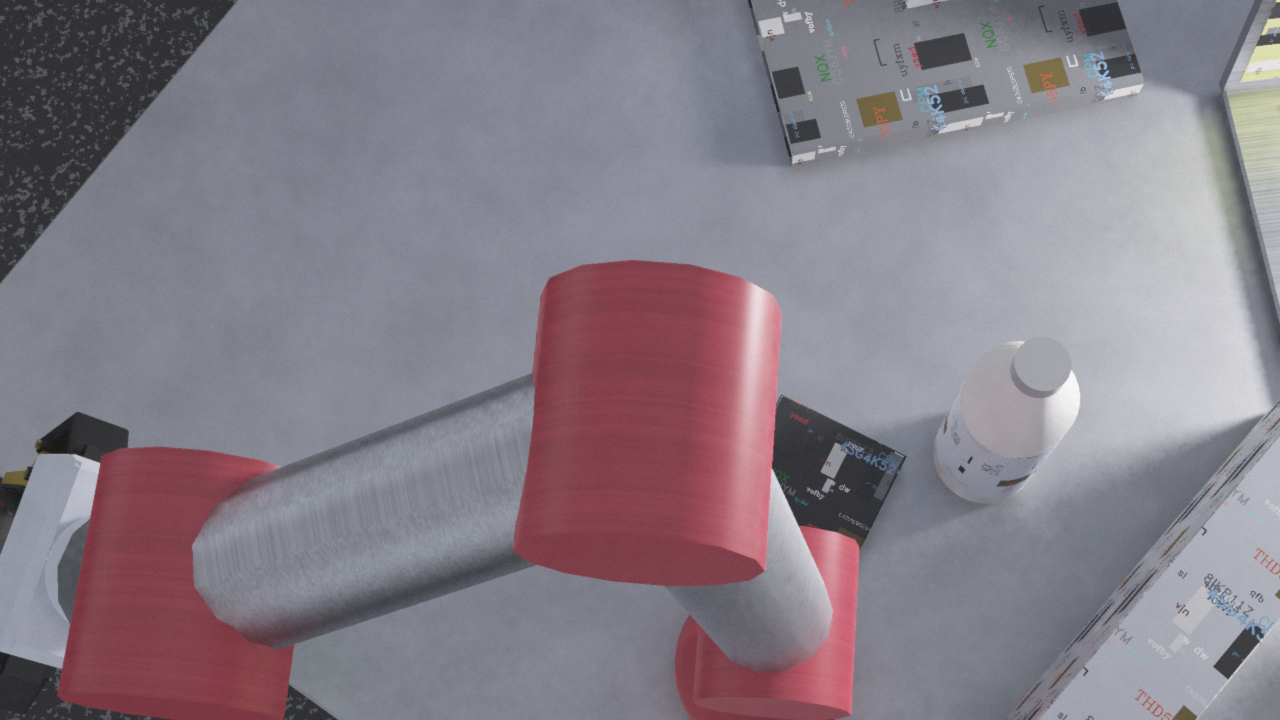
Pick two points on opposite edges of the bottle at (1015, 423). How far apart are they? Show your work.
Real size ≈ 6.0 cm
Edges: (961, 387), (1053, 449)
Size in the image = sqrt((1053 - 961)^2 + (449 - 387)^2) = 111 px
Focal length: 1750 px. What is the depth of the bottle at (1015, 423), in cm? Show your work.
Depth = focal length * real size / size in the image = 1750 * 6.0 / 111 = 94.6 cm
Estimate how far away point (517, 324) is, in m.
1.129
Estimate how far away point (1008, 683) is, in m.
1.053
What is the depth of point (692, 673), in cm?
102.4
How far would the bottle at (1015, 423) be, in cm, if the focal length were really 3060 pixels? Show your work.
Depth = focal length * real size / size in the image = 3060 * 6.0 / 111 = 165.4 cm
